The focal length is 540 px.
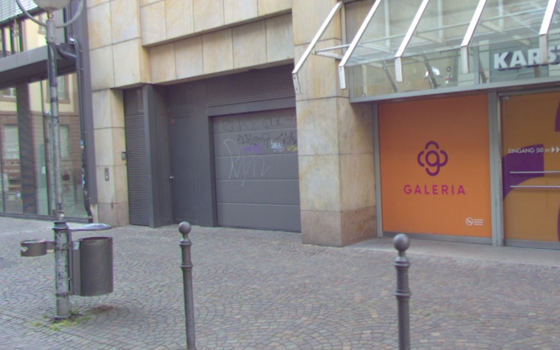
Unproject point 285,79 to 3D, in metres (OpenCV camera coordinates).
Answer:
(0.12, -1.71, 9.90)

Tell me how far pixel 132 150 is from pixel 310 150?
5.56 metres

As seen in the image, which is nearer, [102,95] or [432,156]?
[432,156]

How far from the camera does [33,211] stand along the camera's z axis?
15627 millimetres

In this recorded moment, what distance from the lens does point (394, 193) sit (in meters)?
8.99

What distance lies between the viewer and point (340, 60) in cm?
843

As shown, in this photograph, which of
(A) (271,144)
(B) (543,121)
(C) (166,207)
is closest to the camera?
(B) (543,121)

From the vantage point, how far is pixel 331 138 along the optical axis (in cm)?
849

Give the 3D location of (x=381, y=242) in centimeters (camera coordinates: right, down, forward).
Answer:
(168, 109, 875)

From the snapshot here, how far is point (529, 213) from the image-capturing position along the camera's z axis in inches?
294

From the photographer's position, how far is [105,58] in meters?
12.7

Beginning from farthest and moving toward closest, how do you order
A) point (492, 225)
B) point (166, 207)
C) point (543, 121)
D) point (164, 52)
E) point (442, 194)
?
point (166, 207) > point (164, 52) > point (442, 194) > point (492, 225) > point (543, 121)

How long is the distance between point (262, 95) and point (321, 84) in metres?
2.14

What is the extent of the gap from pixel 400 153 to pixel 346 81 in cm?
149

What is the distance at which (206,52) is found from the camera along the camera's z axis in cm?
1080

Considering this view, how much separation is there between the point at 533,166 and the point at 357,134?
2.79 metres

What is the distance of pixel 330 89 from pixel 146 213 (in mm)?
6061

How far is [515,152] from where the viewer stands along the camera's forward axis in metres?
7.55

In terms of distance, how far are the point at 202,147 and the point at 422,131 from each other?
5039mm

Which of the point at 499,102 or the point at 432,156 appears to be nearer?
the point at 499,102

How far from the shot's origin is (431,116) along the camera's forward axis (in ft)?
27.6

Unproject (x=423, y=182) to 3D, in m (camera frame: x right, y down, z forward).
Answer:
(2.34, 0.13, 8.57)
